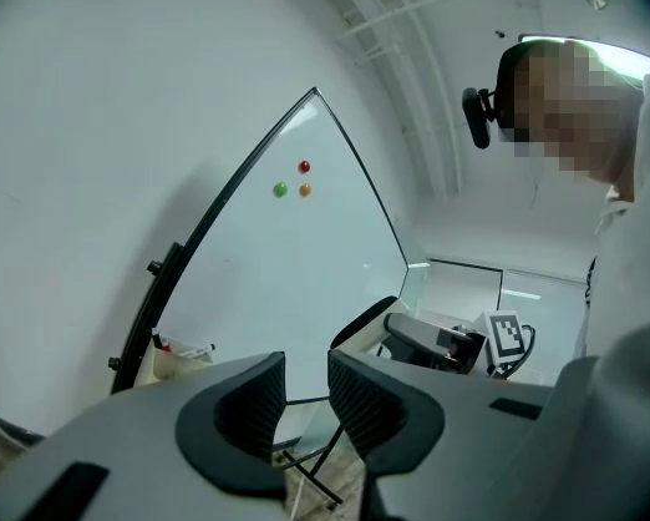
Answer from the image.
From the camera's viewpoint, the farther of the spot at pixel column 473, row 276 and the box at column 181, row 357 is the spot at pixel column 473, row 276.
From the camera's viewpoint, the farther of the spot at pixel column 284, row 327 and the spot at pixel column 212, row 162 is the spot at pixel column 212, row 162.
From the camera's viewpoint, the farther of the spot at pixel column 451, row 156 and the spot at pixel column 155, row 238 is the spot at pixel column 451, row 156.
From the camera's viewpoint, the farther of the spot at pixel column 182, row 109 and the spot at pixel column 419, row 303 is the spot at pixel column 419, row 303.
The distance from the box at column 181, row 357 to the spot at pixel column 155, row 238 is 45.5 cm.
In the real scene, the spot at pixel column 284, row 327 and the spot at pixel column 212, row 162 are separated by 64.4 cm, point to point.
